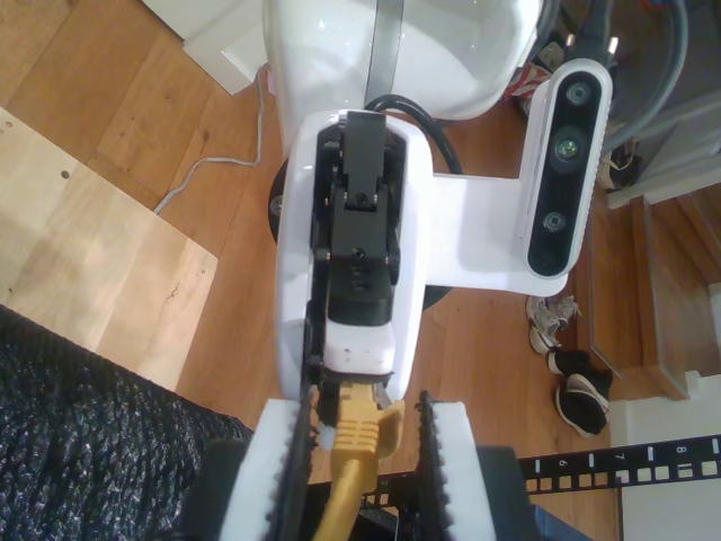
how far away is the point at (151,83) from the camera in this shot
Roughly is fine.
1.7 m
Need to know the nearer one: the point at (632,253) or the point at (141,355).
the point at (141,355)
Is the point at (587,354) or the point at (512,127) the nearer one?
the point at (587,354)
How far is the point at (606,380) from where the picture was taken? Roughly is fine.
2.8 m
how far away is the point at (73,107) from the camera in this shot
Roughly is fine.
1.5 m
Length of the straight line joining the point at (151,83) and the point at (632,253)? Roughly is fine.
2.2 m
